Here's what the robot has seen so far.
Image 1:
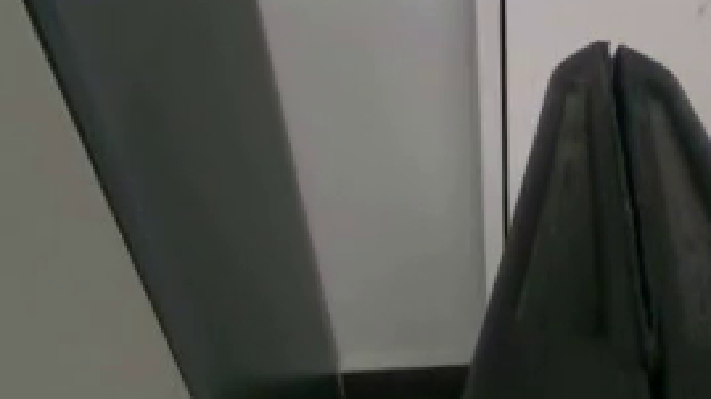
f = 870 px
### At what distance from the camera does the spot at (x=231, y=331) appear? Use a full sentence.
The z-distance from the camera to the spot at (x=231, y=331) is 21.0 inches.

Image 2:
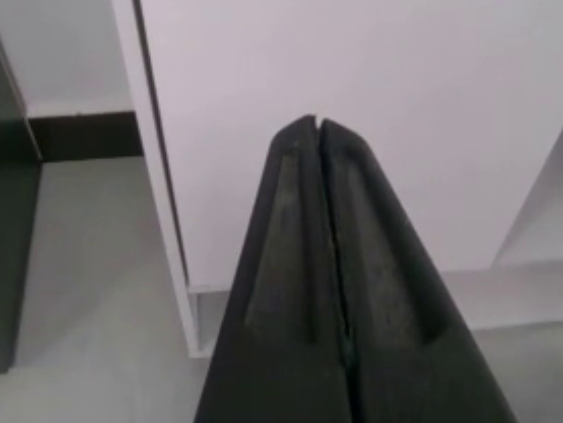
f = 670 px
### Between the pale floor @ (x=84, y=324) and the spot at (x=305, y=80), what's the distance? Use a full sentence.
Measured point to point, the pale floor @ (x=84, y=324) and the spot at (x=305, y=80) are 14.8 inches apart.

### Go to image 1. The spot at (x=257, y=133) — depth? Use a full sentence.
As far as I can tell, the spot at (x=257, y=133) is 23.5 inches from the camera.

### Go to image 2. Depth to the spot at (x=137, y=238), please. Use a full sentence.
Relative to the camera, the spot at (x=137, y=238) sits at a depth of 26.5 inches.

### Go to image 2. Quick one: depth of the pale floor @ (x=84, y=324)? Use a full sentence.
In camera coordinates, the pale floor @ (x=84, y=324) has a depth of 24.4 inches.

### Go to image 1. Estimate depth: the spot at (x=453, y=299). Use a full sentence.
Along the camera's viewing axis, the spot at (x=453, y=299) is 32.7 inches out.

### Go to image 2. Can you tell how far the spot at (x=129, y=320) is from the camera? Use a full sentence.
Measured from the camera, the spot at (x=129, y=320) is 24.5 inches away.

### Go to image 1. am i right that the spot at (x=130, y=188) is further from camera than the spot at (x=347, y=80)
no

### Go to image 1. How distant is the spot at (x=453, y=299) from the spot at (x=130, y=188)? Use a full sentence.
A straight line from the spot at (x=130, y=188) to the spot at (x=453, y=299) would be 18.7 inches long.

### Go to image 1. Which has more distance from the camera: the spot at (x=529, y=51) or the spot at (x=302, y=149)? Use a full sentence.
Of the spot at (x=302, y=149) and the spot at (x=529, y=51), the one sitting further away is the spot at (x=302, y=149).

